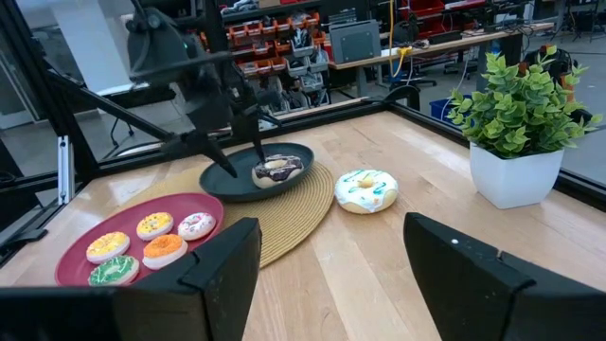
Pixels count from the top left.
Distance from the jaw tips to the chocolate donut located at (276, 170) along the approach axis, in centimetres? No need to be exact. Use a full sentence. Only counting the approach direction, the chocolate donut located at (276, 170) is forward of the fingertip plane by 34 centimetres.
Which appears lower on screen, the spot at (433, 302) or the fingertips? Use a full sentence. The spot at (433, 302) is lower in the picture.
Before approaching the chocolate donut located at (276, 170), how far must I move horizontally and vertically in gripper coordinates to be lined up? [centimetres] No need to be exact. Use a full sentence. To line the gripper up with the chocolate donut located at (276, 170) in its own frame, it should move 5 centimetres left and 10 centimetres down.
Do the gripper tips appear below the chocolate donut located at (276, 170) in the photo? Yes.
